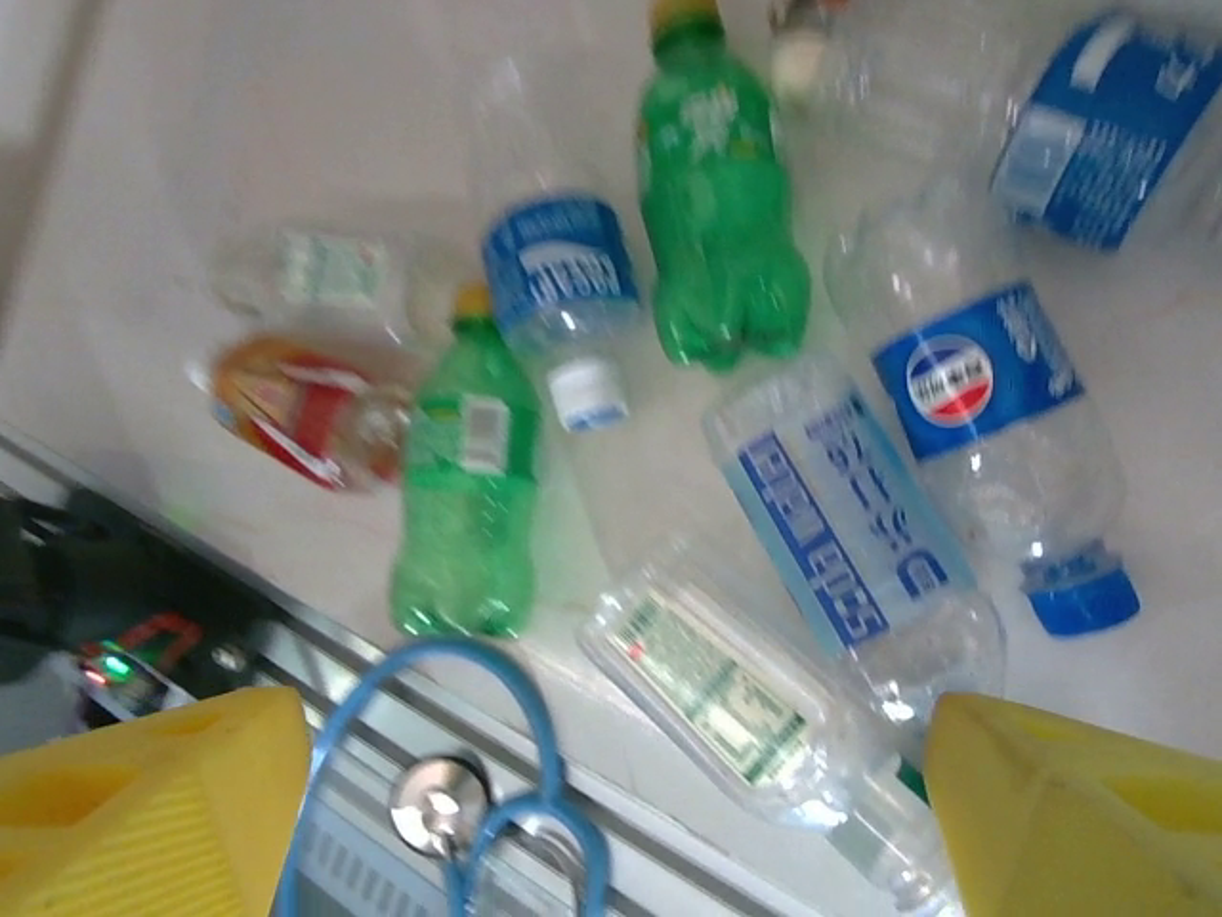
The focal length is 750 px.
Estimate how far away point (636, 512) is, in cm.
33.7
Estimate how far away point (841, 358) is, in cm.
29.8
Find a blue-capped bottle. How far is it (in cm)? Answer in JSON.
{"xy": [930, 287], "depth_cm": 24.4}
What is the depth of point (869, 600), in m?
0.242
